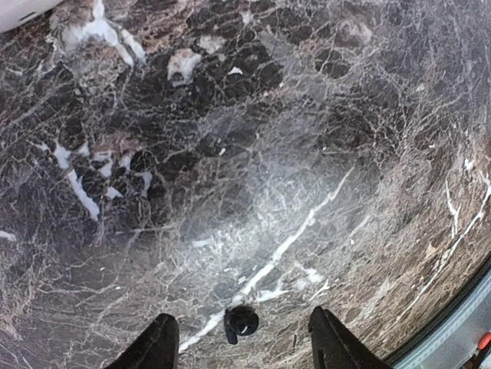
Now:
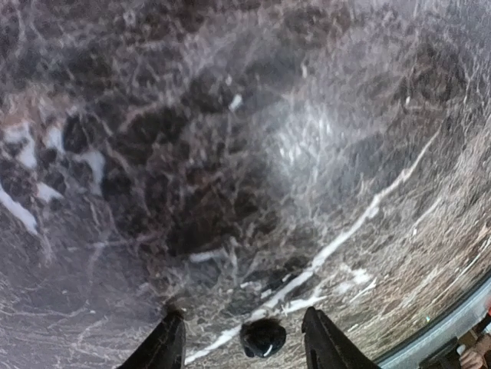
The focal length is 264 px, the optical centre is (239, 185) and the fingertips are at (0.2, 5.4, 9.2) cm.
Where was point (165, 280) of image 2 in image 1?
[175, 260]
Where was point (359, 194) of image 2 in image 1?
[298, 208]
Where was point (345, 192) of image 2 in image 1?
[288, 206]
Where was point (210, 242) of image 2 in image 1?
[206, 233]
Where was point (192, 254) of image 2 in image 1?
[194, 240]
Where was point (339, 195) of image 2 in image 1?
[284, 208]
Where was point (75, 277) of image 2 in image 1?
[114, 256]
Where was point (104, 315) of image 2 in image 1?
[126, 292]
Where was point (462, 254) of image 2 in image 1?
[413, 270]
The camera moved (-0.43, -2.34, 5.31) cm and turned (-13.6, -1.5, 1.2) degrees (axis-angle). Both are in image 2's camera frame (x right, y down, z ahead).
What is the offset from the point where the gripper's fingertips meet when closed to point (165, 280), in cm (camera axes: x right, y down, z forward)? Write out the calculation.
In image 1: (175, 260)
Lens distortion: small
Without the rotation = (175, 260) rotated by (13.6, 1.5, -1.2) degrees = (185, 196)
Parallax in y = 196 - 280 = -84 px
Pixels from centre = 196 - 185 = 11 px
Depth = (focal length × move down - pixels from centre × move ahead) / parallax = (264 × (-2.34) - 11 × 5.31) / (-84) = (-617.76 - 58.41) / (-84) = -676.17 / (-84) = 8.0 cm
Right of the camera ≈ -2.4 cm
Down from the camera ≈ 3.1 cm
Offset = (right, down, depth) - fingertips = (-2.4, 3.1, 8.0) - (0.2, 5.4, 9.2) = (-2.6, -2.3, -1.2) cm
Would the fingertips close on that exact spot? no
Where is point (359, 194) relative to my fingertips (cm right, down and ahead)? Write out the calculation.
In image 1: (298, 208)
Lens distortion: too large to triangulate
Depth by eye ≈ 7.7 cm
Right of the camera ≈ 3.8 cm
Down from the camera ≈ 0.3 cm
Offset = (right, down, depth) - fingertips = (3.8, 0.3, 7.7) - (0.2, 5.4, 9.2) = (3.6, -5.1, -1.5) cm
Would the fingertips close on that exact spot? no
